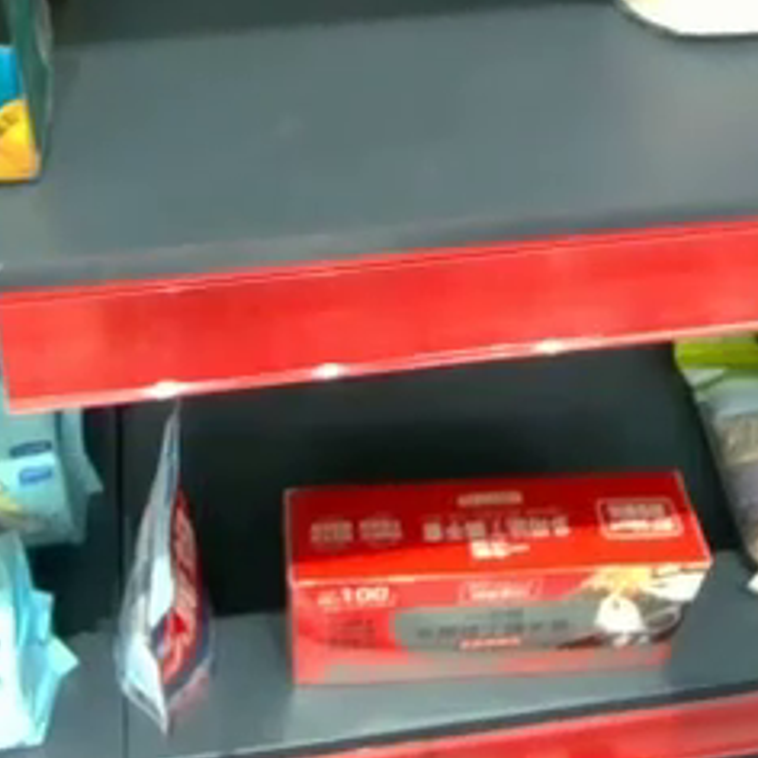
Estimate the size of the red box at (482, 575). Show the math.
Physical size: about 23.9 cm
Edges: (286, 587), (709, 563)
Size in the image = sqrt((709 - 286)^2 + (587 - 563)^2) = 424 px
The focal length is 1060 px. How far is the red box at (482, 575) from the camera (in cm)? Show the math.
Distance = focal length * physical size / size in the image = 1060 * 23.9 / 424 = 59.8 cm
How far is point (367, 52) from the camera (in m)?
0.43
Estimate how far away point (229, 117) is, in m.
0.40
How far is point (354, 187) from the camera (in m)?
0.36
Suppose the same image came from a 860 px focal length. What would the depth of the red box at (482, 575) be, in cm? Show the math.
Distance = focal length * physical size / size in the image = 860 * 23.9 / 424 = 48.5 cm
